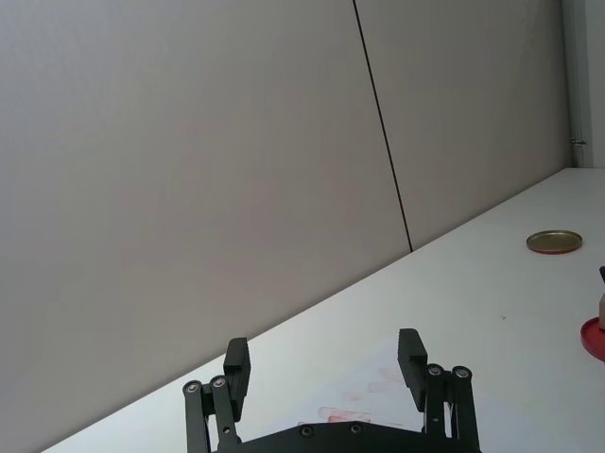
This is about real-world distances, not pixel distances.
Input: What's the straight distance from point (105, 151) over to point (558, 125)? Round it.
Output: 33 in
Input: Judging from the image, how far is point (44, 214) from point (70, 290)? Round it.
Output: 3 in
Input: Find out if point (558, 125) is farther than 38 in from the camera
Answer yes or no.
Output: No
Input: Distance, point (98, 131) to point (180, 219)? Round it.
Output: 5 in
